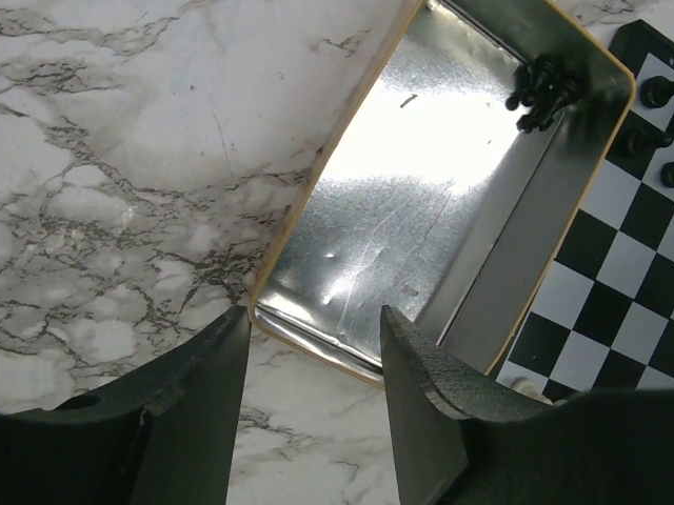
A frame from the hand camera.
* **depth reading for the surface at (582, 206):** 25.9 centimetres
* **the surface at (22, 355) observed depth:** 21.8 centimetres
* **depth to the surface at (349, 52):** 23.6 centimetres
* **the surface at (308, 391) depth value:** 25.3 centimetres
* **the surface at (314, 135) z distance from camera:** 23.7 centimetres
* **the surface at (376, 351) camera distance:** 25.9 centimetres
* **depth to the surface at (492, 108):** 25.7 centimetres
